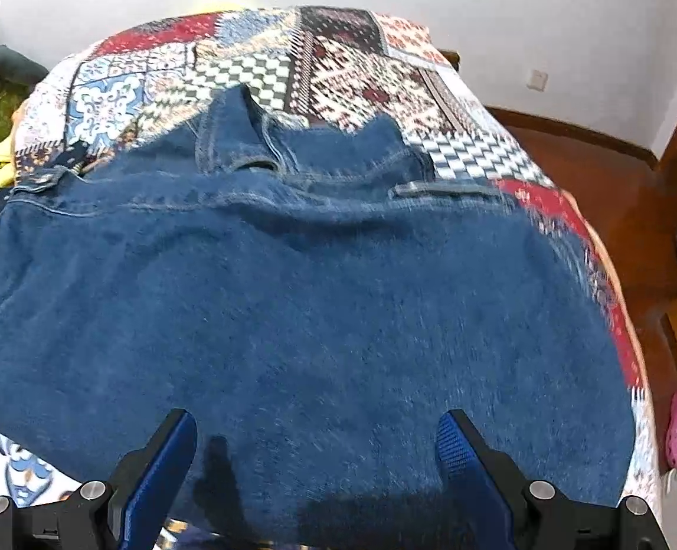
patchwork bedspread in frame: Yep
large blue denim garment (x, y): (301, 298)
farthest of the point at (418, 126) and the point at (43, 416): point at (418, 126)
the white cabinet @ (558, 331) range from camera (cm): Not in frame
